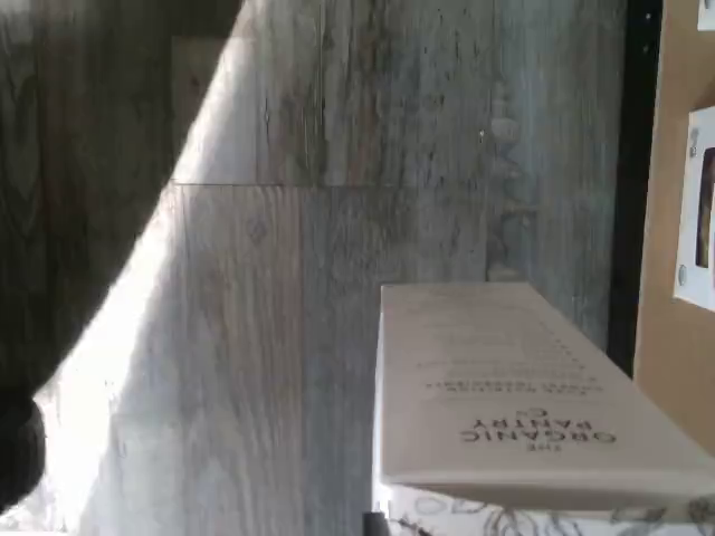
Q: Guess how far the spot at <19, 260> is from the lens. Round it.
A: The camera is 21 in from the spot at <19, 260>.
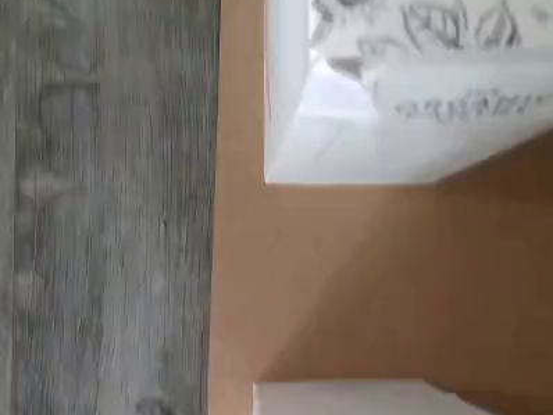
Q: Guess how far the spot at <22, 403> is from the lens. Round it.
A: The camera is 15 in from the spot at <22, 403>.
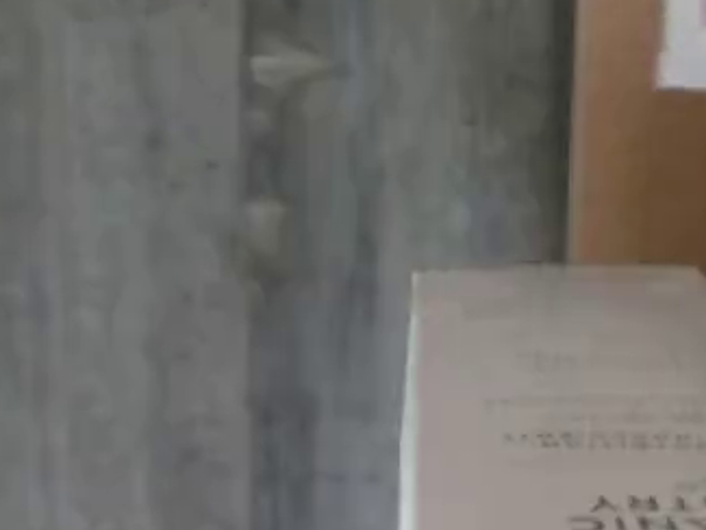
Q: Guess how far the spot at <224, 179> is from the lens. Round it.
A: The camera is 16 in from the spot at <224, 179>.
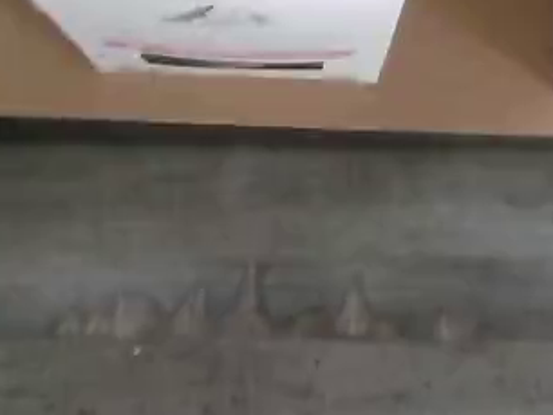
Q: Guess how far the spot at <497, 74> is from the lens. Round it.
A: The camera is 18 in from the spot at <497, 74>.
